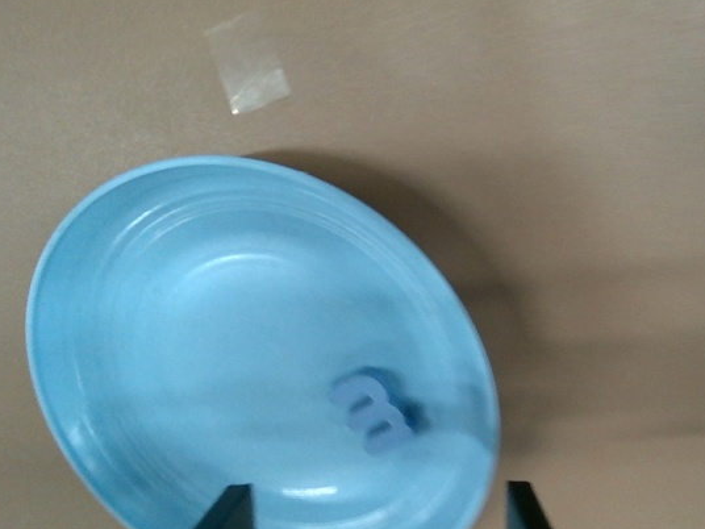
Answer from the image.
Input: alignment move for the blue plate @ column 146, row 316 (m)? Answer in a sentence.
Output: Move the gripper 0.106 m to the left and 0.053 m up.
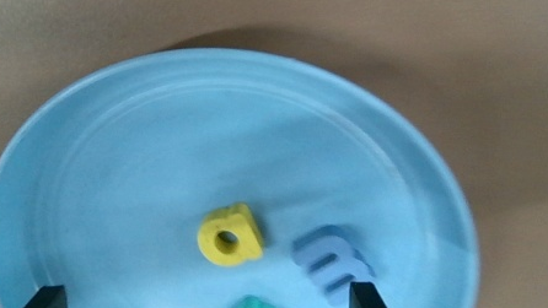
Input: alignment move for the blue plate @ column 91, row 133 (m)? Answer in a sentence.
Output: Move the gripper 0.049 m to the left and 0.052 m up.
